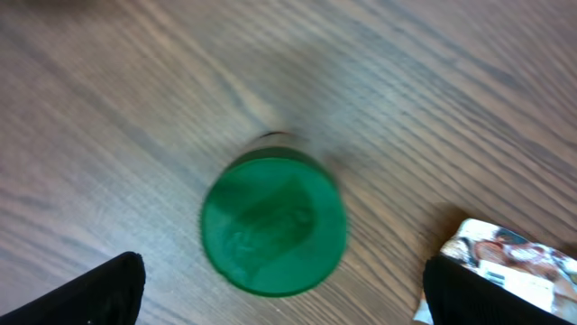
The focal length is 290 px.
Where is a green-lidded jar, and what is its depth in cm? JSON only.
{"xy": [273, 215], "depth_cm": 12.1}
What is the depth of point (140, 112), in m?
0.204
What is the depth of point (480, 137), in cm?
19.9
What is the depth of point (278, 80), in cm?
19.7
